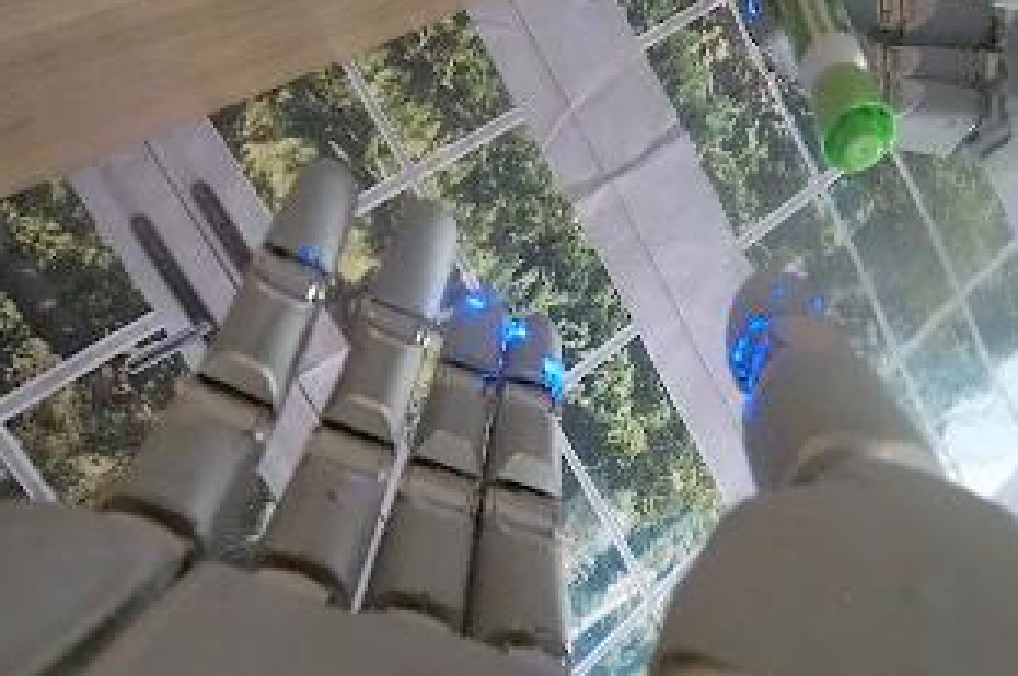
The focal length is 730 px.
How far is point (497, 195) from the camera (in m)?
0.61
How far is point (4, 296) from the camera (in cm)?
46.1
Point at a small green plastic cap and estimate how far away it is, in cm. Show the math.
Location: (855, 123)
Endpoints: (844, 68), (865, 168)
Size in the image = sqrt((865 - 844)^2 + (168 - 68)^2) = 102 px
Real size ≈ 2.8 cm
Depth = focal length * real size / size in the image = 730 * 2.8 / 102 = 20.0 cm
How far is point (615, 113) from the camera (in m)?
0.66
